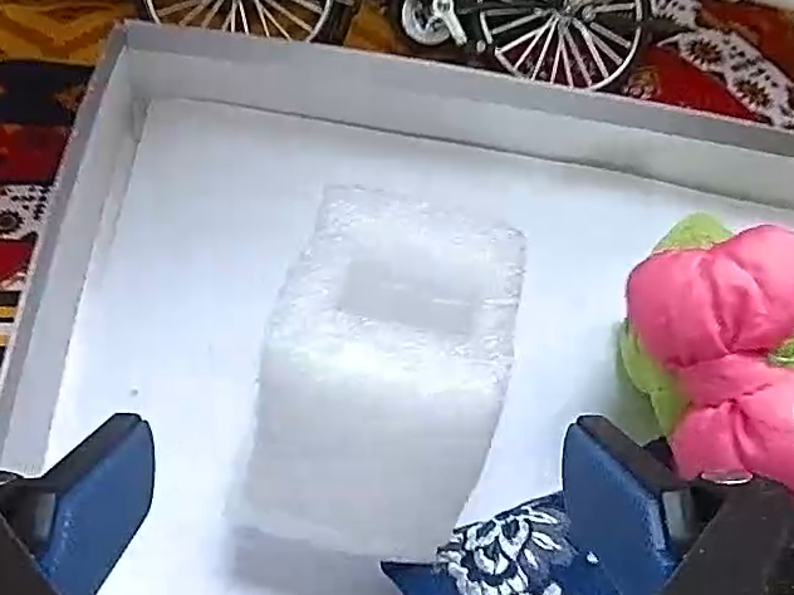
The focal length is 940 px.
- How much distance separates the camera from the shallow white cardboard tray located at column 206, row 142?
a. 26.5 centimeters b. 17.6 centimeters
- a
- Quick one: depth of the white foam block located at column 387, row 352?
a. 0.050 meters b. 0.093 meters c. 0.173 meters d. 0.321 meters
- c
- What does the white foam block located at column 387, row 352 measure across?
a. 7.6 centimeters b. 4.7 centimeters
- b
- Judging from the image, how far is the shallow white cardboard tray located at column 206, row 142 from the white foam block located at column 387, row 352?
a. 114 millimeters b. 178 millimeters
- a
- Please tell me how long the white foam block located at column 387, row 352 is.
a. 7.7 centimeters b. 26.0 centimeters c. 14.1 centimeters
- a
